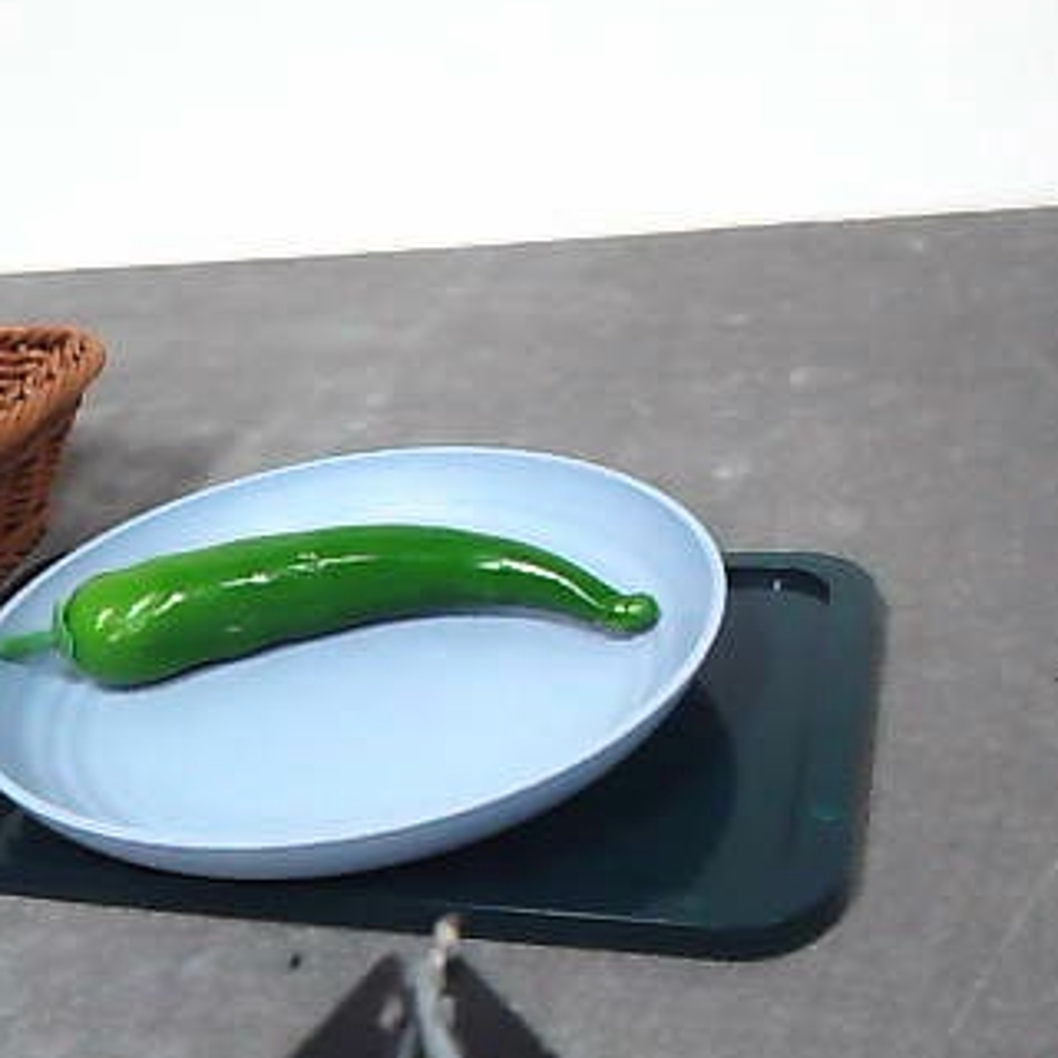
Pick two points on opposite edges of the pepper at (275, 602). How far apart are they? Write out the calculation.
Physical span ≈ 14.7 cm
Endpoints: (52, 627), (587, 569)
Span in the image = sqrt((587 - 52)^2 + (627 - 569)^2) = 538 px
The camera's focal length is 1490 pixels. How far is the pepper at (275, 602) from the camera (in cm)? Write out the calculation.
Depth = focal length * physical span / span in the image = 1490 * 14.7 / 538 = 40.7 cm
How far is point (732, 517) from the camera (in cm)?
46.6
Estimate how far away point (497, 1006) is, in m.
0.117
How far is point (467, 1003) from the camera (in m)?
0.117
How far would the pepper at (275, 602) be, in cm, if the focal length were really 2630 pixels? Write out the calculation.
Depth = focal length * physical span / span in the image = 2630 * 14.7 / 538 = 71.9 cm
